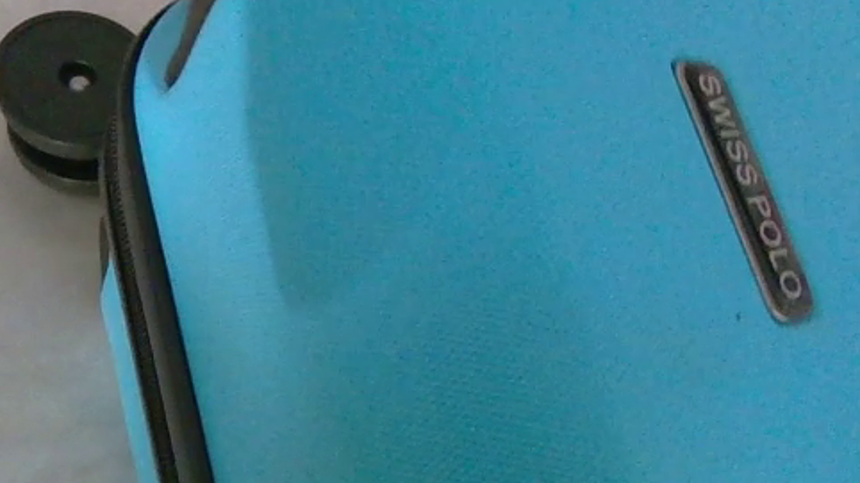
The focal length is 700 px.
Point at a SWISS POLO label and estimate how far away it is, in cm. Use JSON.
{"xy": [741, 189], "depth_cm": 13.3}
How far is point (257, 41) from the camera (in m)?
0.117
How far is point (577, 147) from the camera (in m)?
0.123
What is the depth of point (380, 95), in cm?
11.6
